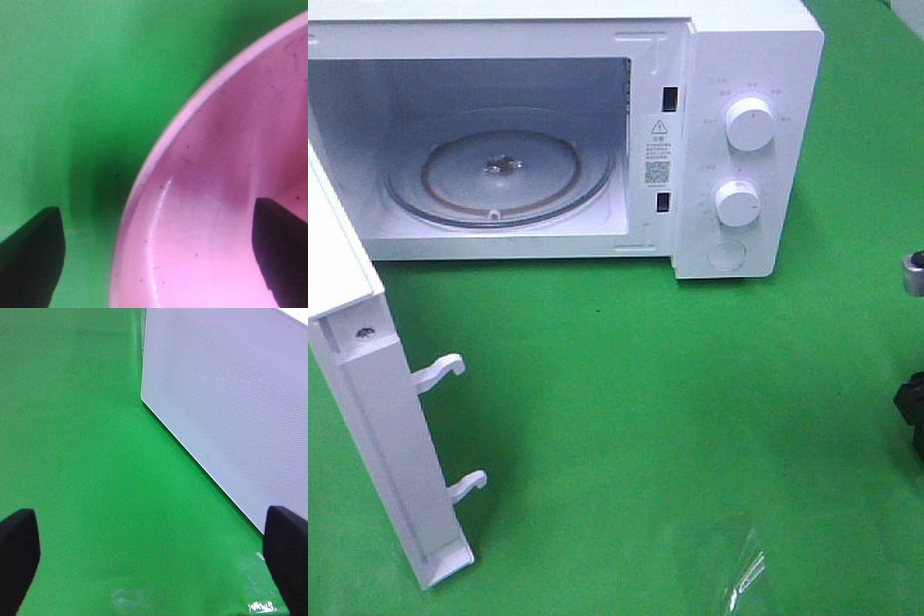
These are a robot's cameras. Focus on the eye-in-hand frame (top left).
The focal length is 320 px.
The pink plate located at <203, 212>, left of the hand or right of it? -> right
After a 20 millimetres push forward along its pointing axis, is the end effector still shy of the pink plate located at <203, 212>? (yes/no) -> no
